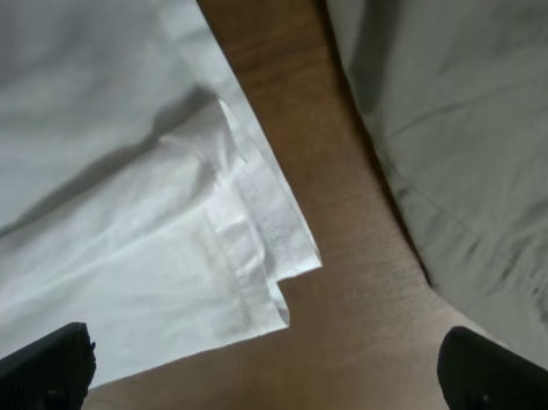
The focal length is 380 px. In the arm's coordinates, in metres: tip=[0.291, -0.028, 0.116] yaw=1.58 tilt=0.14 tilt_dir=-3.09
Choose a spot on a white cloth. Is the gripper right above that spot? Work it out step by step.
White cloth: at (101, 213)
Spot straight below the gripper: (268, 204)
Gap right in the picture ≈ -0.098 m
Gap up in the picture ≈ -0.006 m
Picture right, in the arm's axes = (cos(yaw), sin(yaw)) = (cos(1.58), sin(1.58)) = (-0.009, 1.000)
Picture up, in the arm's axes = (-sin(yaw), cos(yaw)) = (-1.000, -0.009)
Move = gap right · picture right + gap up · picture up = -0.098 · (-0.009, 1.000) + (-0.006) · (-1.000, -0.009) = (0.007, -0.098) m
Goal = tip + move = (0.291, -0.028) + (0.007, -0.098) = (0.298, -0.126) m
Distance to move = √(0.007² + (-0.098)²) = 0.098 m
Lined up (within 0.02 m)? 0.098 ≥ 0.02, so no
